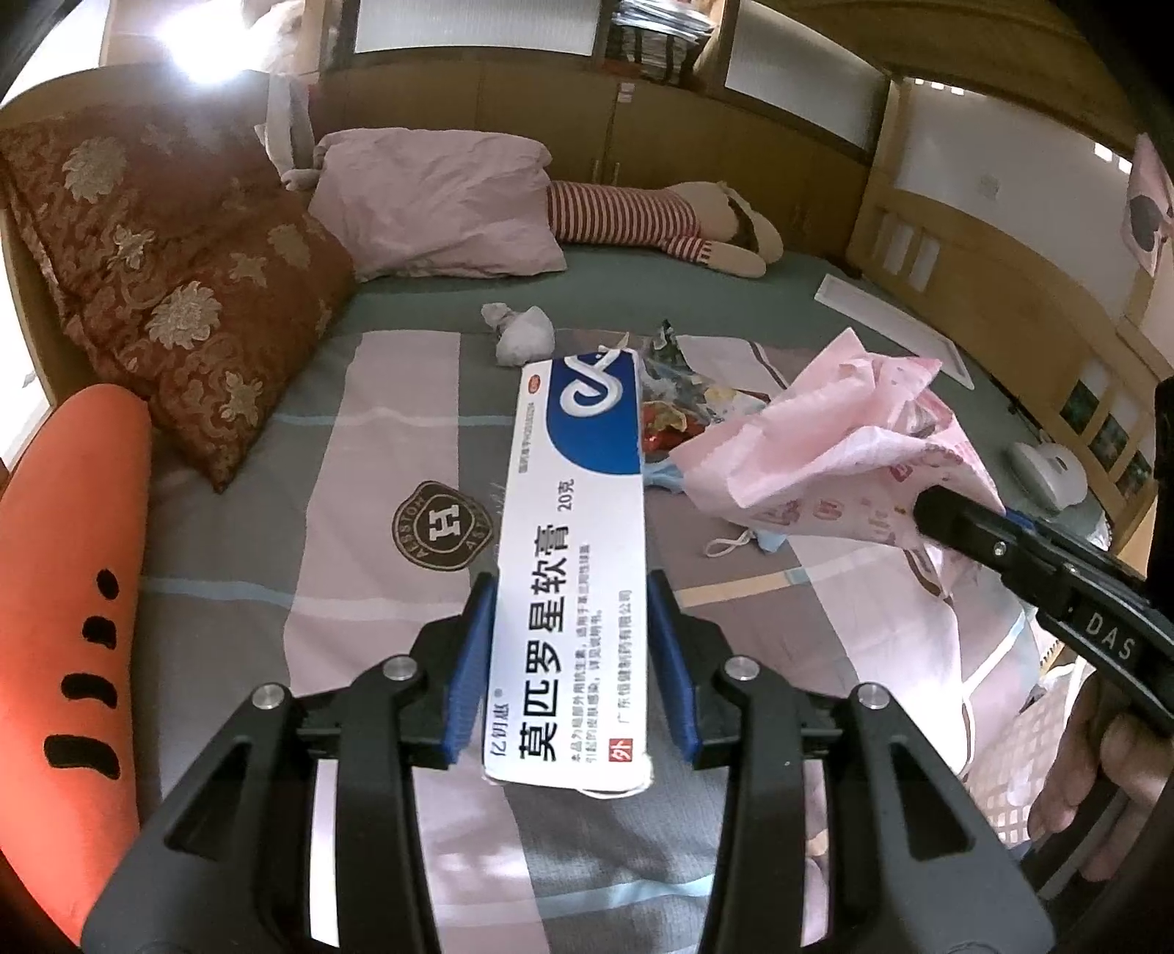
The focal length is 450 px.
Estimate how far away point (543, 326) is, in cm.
48.3
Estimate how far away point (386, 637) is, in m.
0.259
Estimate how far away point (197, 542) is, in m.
0.273
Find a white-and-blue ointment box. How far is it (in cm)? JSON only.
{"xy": [577, 543], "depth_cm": 11.2}
